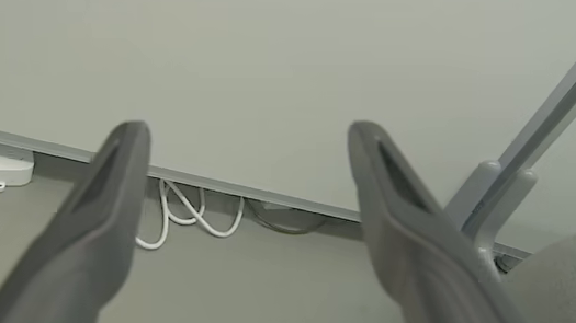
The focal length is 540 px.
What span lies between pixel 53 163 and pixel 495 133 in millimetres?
663

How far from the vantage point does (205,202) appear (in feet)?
2.825

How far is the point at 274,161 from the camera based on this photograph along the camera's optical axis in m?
0.786

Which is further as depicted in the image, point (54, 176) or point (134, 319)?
point (54, 176)

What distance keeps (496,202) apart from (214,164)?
1.559 feet

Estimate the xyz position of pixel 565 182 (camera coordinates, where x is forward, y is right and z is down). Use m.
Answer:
(0.915, 0.460, 0.033)

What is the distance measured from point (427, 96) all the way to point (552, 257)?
255 millimetres

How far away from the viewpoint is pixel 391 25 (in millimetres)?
671

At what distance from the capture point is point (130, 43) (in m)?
0.630

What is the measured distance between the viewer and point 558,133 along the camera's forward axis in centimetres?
84.2

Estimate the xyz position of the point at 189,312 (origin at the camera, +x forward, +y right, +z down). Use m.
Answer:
(0.703, -0.126, 0.191)

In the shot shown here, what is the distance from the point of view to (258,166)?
2.580 feet

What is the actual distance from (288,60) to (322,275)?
0.356 m

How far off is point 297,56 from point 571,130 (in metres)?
0.463

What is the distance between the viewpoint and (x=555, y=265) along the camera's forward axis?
0.633 m

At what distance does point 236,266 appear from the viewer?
797 millimetres

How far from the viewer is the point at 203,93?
0.692 metres

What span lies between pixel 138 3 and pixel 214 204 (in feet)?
1.219

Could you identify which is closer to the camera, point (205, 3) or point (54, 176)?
point (205, 3)

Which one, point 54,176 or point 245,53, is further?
point 54,176

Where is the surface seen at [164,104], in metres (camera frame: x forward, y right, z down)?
(0.694, -0.162, -0.075)
